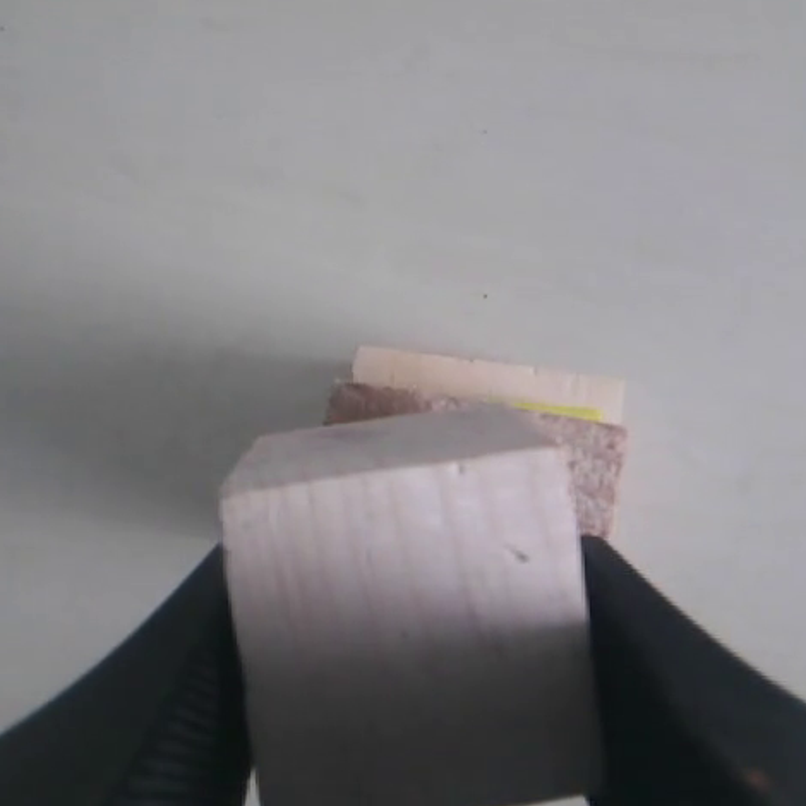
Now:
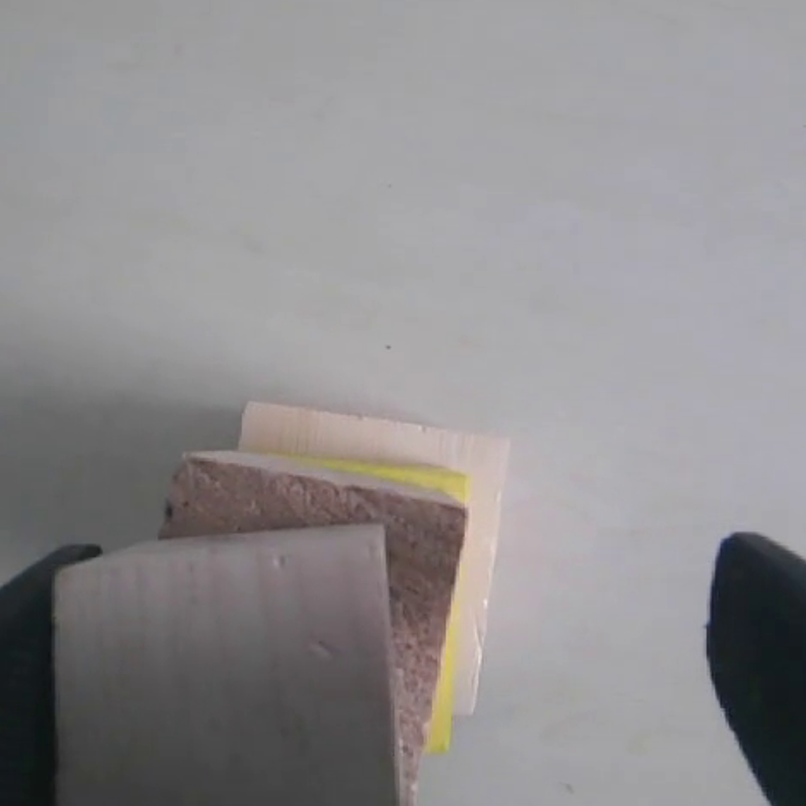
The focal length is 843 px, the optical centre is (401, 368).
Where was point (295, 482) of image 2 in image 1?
[450, 403]
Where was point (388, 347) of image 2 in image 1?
[486, 294]
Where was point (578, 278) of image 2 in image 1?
[684, 213]
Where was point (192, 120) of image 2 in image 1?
[279, 74]
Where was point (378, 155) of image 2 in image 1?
[468, 96]
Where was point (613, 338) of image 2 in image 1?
[723, 274]
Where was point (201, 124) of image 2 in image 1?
[288, 77]
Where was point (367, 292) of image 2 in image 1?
[463, 239]
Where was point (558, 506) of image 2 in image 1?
[670, 450]
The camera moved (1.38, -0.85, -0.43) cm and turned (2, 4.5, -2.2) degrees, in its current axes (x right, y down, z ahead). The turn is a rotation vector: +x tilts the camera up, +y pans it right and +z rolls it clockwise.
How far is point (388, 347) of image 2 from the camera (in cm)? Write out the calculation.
In image 1: (486, 294)
Lens distortion: small
With the camera's turn undone = (486, 294) rotated by (-2, -4.5, 2.2) degrees = (422, 326)
Parallax in x = 422 − 388 = 34 px
Pixels from centre = 422 − 401 = 21 px
Depth = (focal length × move right − pixels from centre × move ahead) / parallax = (843 × 1.38 − 21 × (-0.43)) / 34 = (1163.34 − (-9.03)) / 34 = 1172.37 / 34 = 34.5 cm
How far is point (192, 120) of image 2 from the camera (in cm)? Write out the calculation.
In image 1: (279, 74)
Lens distortion: small
With the camera's turn undone = (279, 74) rotated by (-2, -4.5, 2.2) degrees = (223, 97)
Parallax in x = 223 − 192 = 31 px
Pixels from centre = 223 − 401 = -178 px
Depth = (focal length × move right − pixels from centre × move ahead) / parallax = (843 × 1.38 − (-178) × (-0.43)) / 31 = (1163.34 − 76.54) / 31 = 1086.8 / 31 = 35.1 cm
